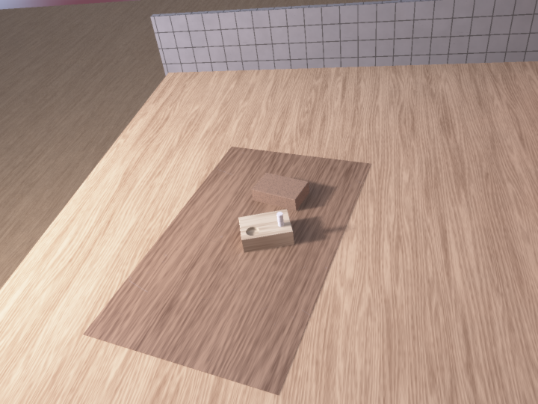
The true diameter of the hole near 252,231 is 2 cm.
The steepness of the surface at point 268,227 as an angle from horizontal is 0 deg.
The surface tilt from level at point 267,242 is 90 deg.
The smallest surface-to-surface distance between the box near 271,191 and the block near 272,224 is 3 cm.
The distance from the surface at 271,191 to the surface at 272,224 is 10 cm.
